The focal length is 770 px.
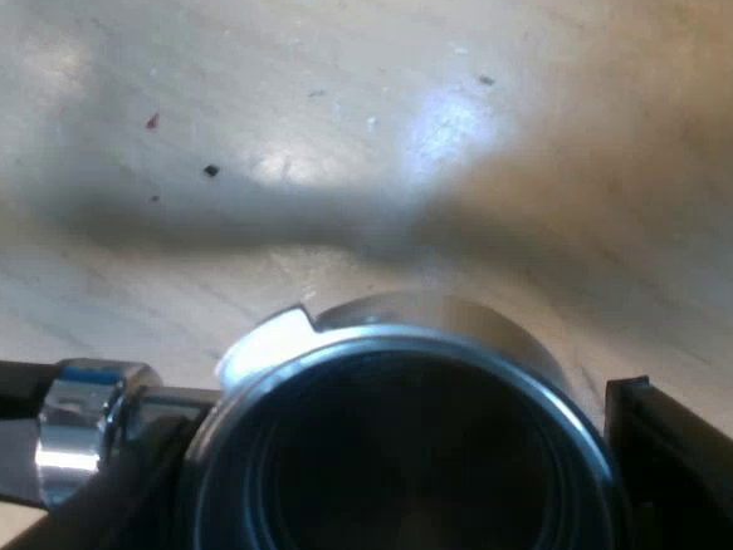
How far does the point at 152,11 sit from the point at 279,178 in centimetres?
5.8

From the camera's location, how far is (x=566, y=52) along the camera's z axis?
0.642ft

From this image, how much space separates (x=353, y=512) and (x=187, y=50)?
146 mm

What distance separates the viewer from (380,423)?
4.83 inches

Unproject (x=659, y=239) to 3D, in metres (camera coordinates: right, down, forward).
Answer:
(0.077, -0.009, 0.202)

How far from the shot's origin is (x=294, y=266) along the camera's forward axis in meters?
0.229

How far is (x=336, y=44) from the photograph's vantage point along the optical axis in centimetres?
20.9

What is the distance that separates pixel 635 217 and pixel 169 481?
14.9cm

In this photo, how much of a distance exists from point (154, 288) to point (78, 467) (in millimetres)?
117

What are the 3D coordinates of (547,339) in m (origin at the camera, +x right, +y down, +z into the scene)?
(0.051, 0.018, 0.216)

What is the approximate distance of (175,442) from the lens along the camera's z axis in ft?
0.320

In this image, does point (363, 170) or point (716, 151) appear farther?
point (363, 170)

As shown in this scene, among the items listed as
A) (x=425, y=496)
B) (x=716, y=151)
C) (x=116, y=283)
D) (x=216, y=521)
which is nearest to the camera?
(x=216, y=521)

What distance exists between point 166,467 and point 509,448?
0.180ft

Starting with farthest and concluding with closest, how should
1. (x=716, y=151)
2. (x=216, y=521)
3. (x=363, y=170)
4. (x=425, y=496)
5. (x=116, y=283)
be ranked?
(x=116, y=283), (x=363, y=170), (x=716, y=151), (x=425, y=496), (x=216, y=521)

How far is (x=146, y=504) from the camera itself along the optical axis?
0.086 meters

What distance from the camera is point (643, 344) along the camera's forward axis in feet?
0.690

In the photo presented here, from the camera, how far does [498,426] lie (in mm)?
121

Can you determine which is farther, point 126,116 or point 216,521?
point 126,116

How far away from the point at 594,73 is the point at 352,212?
7.5 centimetres

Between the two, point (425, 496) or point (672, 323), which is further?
point (672, 323)

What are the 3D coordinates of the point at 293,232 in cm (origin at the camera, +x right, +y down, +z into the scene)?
(-2.1, -1.2, 22.6)

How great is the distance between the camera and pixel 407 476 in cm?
12.5
